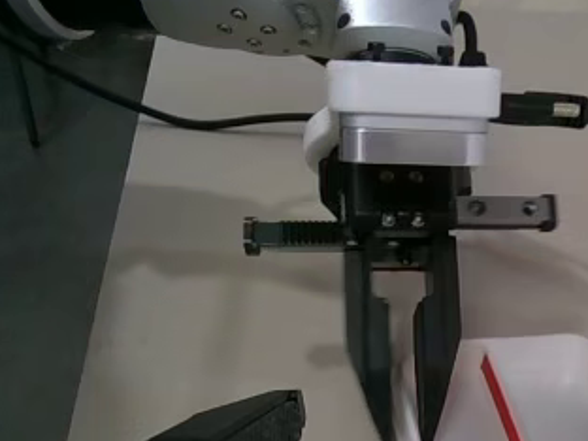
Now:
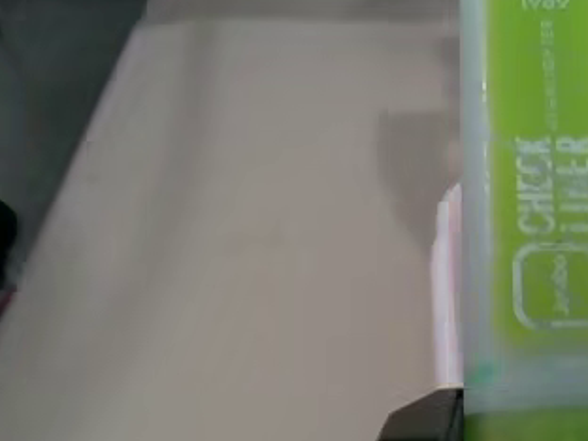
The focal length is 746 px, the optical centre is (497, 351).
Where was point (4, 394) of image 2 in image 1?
out of view
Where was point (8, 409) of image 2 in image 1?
out of view
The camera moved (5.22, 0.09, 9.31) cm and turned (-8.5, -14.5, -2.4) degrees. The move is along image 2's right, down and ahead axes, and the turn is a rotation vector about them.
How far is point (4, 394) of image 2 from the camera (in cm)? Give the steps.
Match in image 1: out of view, so can't triangulate
Depth ~ 18.6 cm
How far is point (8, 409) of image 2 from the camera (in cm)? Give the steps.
Match in image 1: out of view, so can't triangulate
Depth ~ 18.3 cm
